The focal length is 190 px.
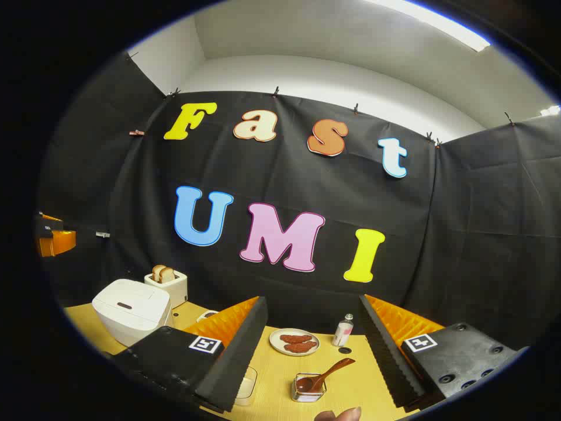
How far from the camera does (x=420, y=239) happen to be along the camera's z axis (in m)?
0.779

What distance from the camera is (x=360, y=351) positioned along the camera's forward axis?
47.6 cm

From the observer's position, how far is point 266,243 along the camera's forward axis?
0.841m

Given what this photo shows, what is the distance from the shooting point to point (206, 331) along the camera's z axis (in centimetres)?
8.2

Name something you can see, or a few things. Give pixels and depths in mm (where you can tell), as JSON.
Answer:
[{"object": "plate", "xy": [295, 342], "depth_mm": 557}, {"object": "toaster", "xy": [168, 283], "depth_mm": 623}, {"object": "yellow wooden counter", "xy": [276, 375]}, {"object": "clear chopstick holder", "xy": [308, 397]}, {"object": "white rice cooker", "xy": [131, 310]}, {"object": "small bottle", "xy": [343, 331], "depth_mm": 529}]

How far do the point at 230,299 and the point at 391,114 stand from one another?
162.7 centimetres

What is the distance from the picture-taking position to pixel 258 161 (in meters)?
0.885

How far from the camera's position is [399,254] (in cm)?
78.0

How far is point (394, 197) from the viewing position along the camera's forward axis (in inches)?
32.39

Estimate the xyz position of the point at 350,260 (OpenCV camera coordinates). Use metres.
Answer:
(0.325, 0.268, 0.801)

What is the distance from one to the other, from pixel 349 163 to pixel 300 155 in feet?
0.834

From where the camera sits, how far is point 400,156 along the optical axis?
2.798 feet

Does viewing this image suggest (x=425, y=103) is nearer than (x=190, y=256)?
No

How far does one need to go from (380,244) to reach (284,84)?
1.244 meters

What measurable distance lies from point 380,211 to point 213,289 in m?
0.959

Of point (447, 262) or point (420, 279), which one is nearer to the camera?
point (447, 262)

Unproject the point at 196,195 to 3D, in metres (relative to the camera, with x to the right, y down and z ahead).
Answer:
(-0.429, -0.089, 0.874)
